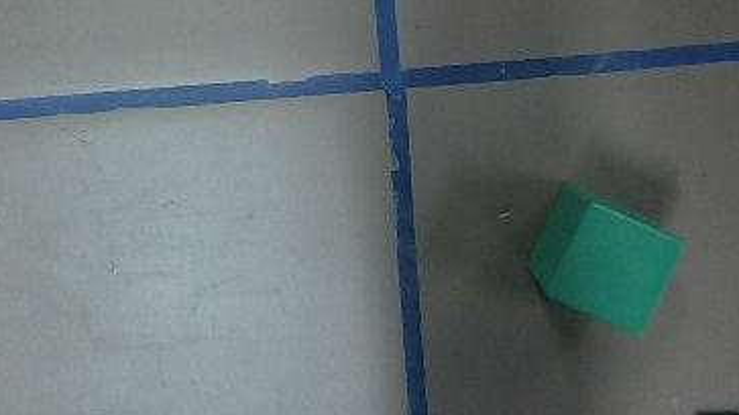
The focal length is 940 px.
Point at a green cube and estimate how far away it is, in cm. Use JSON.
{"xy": [599, 259], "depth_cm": 43.5}
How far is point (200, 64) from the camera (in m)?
0.477
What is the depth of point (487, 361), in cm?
49.4
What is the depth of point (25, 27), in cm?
47.6
